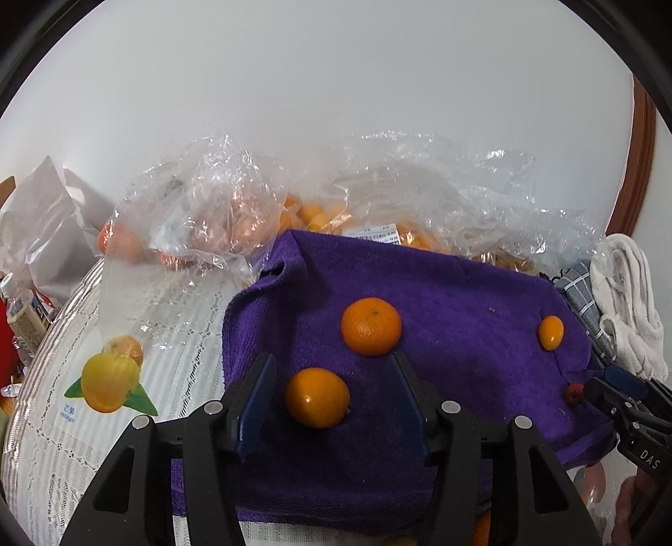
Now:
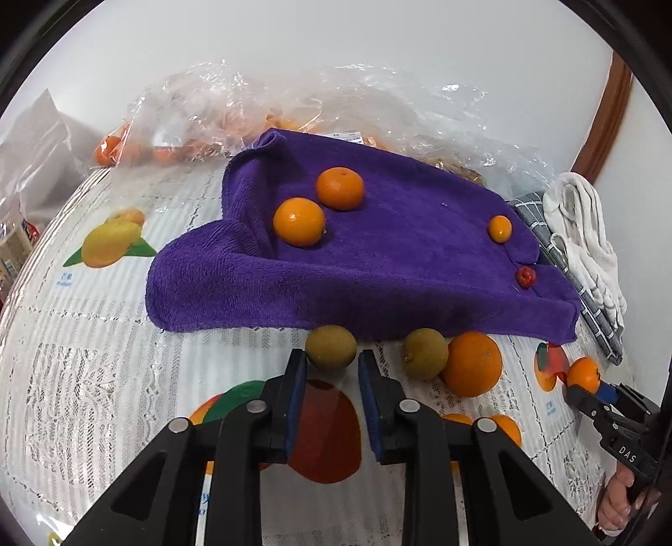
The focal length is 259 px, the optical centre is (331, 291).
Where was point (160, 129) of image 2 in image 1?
[157, 229]
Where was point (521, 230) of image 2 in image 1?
[572, 327]
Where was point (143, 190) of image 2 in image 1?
[142, 309]
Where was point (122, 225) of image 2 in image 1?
[120, 360]
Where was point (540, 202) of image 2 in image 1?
[587, 274]
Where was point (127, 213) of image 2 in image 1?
[125, 344]
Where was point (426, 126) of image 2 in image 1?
[470, 206]
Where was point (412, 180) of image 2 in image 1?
[456, 284]
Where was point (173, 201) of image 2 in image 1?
[173, 333]
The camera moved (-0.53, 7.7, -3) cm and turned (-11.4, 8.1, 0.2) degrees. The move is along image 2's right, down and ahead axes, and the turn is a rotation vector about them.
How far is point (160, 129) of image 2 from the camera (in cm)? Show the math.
Same point in image 1: (157, 229)
Lens distortion: too large to triangulate
Estimated depth ~ 18.5 cm
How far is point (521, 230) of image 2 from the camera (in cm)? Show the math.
Same point in image 1: (572, 327)
Lens distortion: too large to triangulate
Estimated depth ~ 26.6 cm
